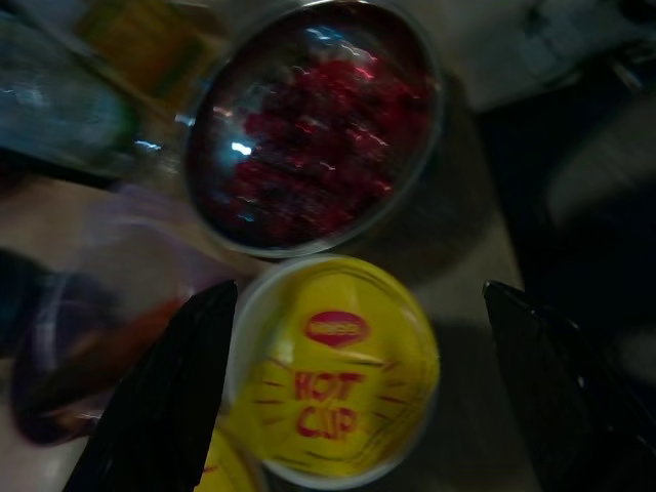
The point at (137,85) has a depth from the camera of 0.32 m.
When the point at (219,183) and the cup near (338,380) are compared by camera distance, the farther is the point at (219,183).
The distance from the camera to the point at (588,397) is 0.07 m.
The camera depth at the point at (332,110) is 0.27 m.
In camera coordinates, the point at (358,25) has a depth of 0.25 m.
In this photo, of the point at (359,67) and the point at (377,350), the one closer to the camera is the point at (377,350).
